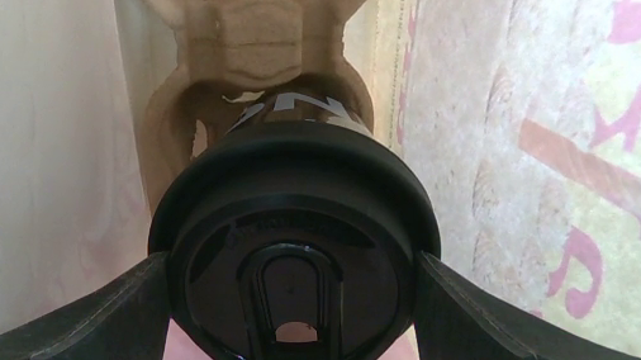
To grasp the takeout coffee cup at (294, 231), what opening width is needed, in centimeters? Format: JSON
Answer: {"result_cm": 7.8}
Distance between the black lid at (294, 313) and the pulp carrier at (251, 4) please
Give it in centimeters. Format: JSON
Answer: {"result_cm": 13.5}
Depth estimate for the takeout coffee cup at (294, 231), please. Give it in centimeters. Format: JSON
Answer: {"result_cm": 13.1}
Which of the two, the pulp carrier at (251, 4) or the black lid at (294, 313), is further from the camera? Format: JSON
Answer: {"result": "pulp carrier"}
